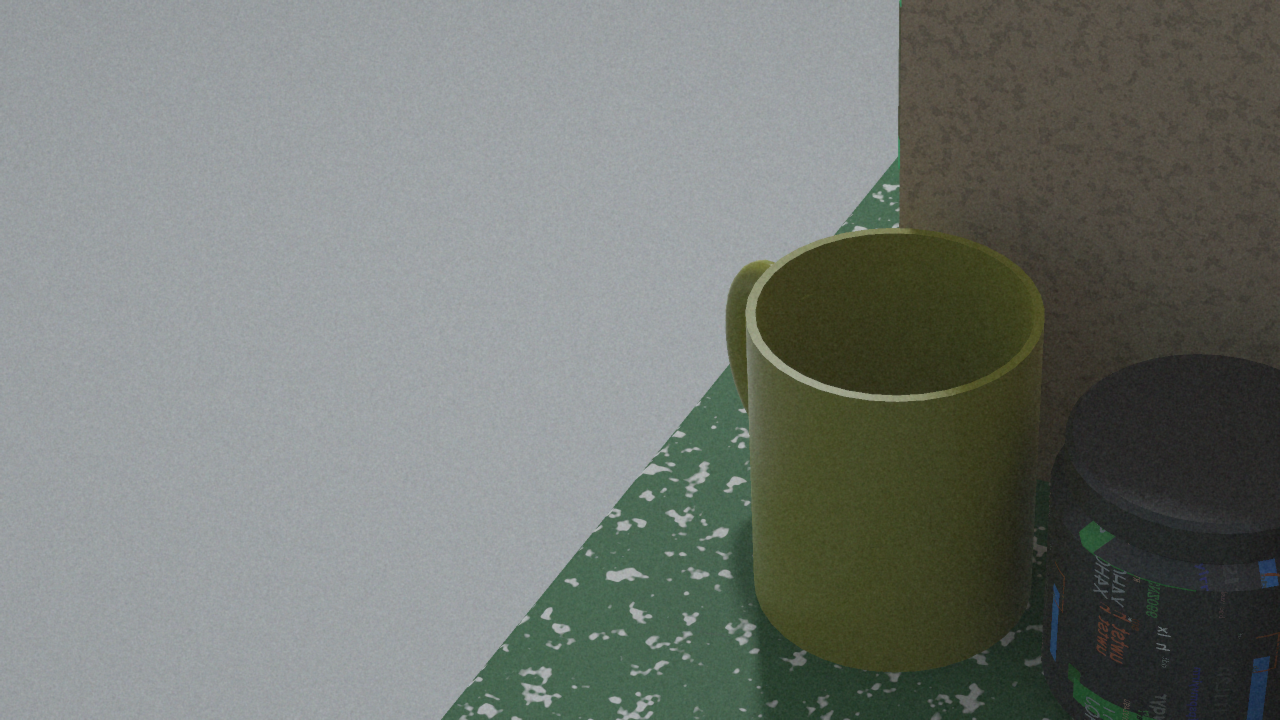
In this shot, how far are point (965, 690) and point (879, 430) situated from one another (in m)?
0.10

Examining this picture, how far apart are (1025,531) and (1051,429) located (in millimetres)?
70

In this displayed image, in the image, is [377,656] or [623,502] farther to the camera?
[377,656]

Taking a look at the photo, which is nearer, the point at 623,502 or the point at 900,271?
the point at 900,271

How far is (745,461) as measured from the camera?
92.1 centimetres

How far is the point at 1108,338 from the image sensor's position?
86.0 cm

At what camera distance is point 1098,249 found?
33.14 inches

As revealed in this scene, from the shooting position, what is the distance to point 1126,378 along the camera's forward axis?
79.4 cm

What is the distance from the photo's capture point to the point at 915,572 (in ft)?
2.65

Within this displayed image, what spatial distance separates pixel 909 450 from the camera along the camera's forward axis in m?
0.78

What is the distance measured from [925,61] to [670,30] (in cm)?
181.2

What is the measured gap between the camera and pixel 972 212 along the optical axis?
854 millimetres

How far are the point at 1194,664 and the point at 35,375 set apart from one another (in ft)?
5.24

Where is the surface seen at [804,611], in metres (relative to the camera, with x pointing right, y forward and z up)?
(0.051, 0.834, -0.078)

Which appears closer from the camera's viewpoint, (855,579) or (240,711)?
(855,579)

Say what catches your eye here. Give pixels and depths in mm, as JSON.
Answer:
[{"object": "mug", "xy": [890, 478], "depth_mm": 788}]

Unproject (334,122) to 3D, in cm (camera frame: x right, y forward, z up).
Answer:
(-28.7, 251.8, 22.3)

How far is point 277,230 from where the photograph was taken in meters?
2.37
